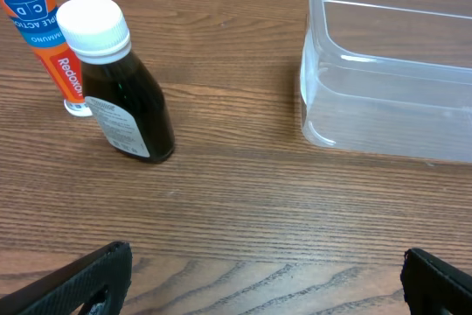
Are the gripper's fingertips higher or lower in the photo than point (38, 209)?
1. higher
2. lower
2
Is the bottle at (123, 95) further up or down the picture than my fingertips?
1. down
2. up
2
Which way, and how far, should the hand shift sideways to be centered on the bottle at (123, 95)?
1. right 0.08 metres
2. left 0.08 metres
2
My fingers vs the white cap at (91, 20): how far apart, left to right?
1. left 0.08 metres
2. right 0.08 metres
1
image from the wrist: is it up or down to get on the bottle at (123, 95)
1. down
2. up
2
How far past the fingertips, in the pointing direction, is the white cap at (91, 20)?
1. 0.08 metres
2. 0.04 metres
1
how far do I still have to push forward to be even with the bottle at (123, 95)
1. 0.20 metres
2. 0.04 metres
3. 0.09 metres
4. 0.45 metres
3
